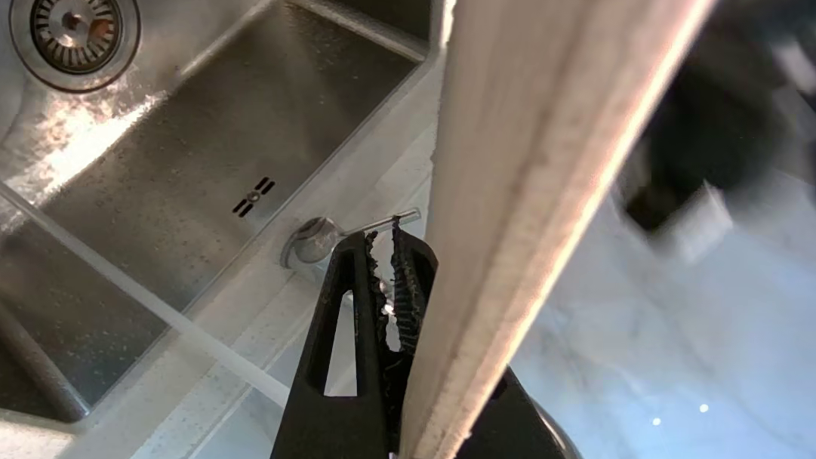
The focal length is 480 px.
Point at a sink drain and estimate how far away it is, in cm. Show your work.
Location: (74, 28)
Opposite edges: (13, 42), (137, 42)
Size in pixels = 137 - 13 = 124 px
True size ≈ 10.9 cm
Distance = focal length * true size / size in pixels = 480 * 10.9 / 124 = 42.2 cm
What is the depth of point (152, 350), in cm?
43.2
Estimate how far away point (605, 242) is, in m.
0.570
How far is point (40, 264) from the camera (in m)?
0.451
